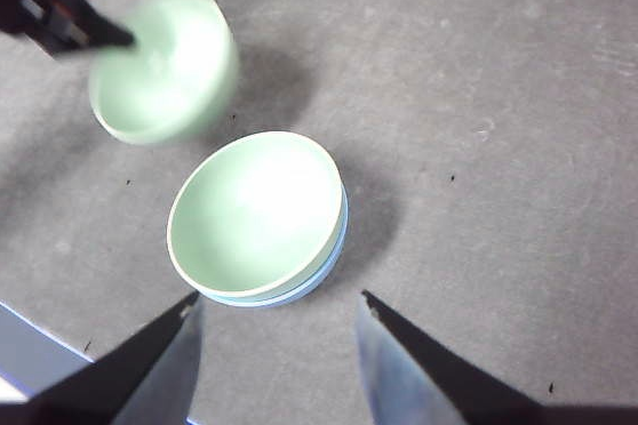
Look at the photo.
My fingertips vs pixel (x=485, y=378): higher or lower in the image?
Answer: Higher.
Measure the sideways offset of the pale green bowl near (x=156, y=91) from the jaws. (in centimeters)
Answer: 11.7 centimeters to the left.
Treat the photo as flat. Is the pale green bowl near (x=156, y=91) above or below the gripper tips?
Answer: Above.
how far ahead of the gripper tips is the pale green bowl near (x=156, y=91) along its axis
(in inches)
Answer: 14.9 inches.
